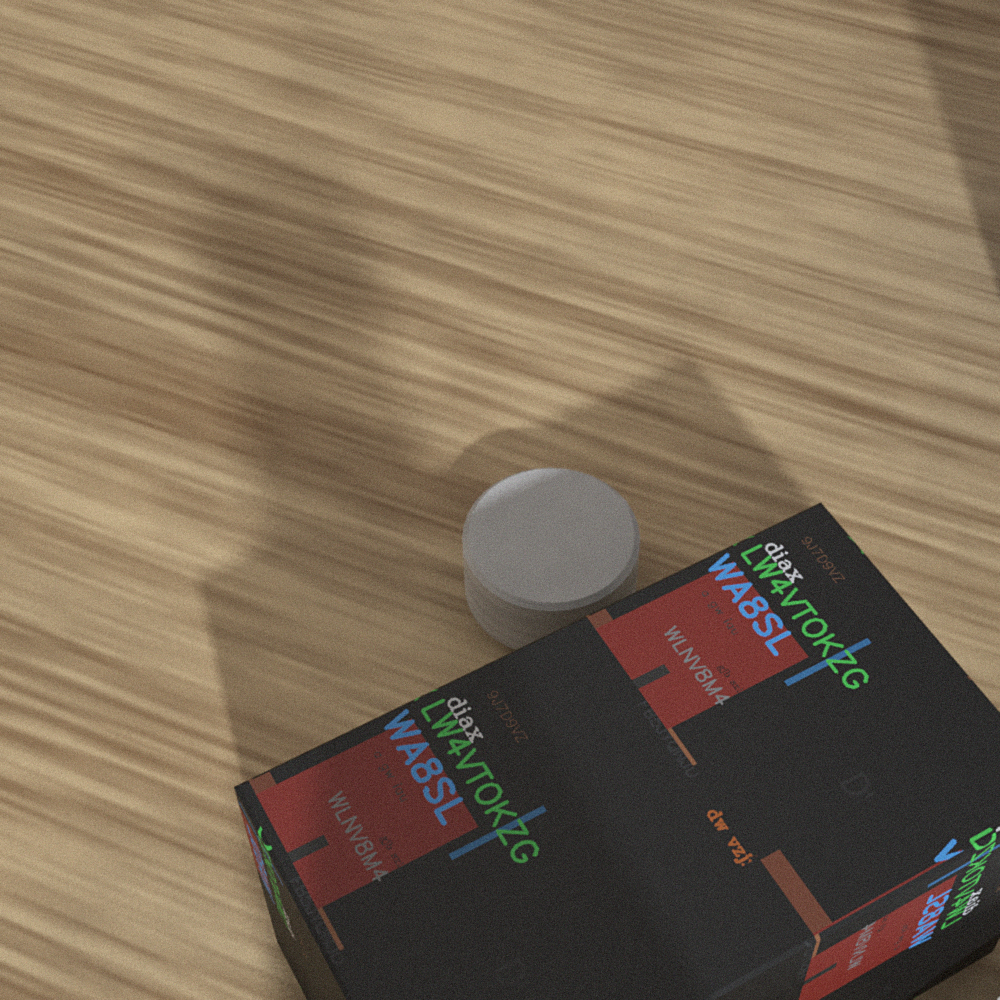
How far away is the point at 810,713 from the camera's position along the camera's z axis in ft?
1.03

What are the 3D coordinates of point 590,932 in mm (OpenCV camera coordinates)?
(15, 70, 289)

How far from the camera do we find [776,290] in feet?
1.54

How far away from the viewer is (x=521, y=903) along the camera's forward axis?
0.959ft

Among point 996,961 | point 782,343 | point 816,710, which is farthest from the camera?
point 782,343

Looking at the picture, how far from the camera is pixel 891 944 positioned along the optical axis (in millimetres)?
313

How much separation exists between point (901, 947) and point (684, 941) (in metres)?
0.05

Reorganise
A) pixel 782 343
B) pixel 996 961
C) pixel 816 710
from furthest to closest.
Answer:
pixel 782 343 > pixel 996 961 > pixel 816 710

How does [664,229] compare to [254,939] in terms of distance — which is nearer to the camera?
[254,939]

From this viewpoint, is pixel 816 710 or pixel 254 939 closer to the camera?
pixel 816 710

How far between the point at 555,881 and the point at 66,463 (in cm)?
19.7

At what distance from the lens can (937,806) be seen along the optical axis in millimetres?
302

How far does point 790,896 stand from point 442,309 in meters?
0.22

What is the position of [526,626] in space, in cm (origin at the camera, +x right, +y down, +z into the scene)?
(0.6, 2.8, 39.1)

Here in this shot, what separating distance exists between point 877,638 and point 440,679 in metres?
0.11

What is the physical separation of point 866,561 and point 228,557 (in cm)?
15.8

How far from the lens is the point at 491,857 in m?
0.30

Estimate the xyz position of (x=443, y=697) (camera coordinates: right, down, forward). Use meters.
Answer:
(-0.010, 0.035, 0.316)

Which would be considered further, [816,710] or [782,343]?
[782,343]

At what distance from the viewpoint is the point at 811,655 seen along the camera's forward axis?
0.32m

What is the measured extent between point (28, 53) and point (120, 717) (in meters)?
0.24

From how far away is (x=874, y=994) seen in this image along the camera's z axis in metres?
0.33

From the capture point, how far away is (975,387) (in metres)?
0.45
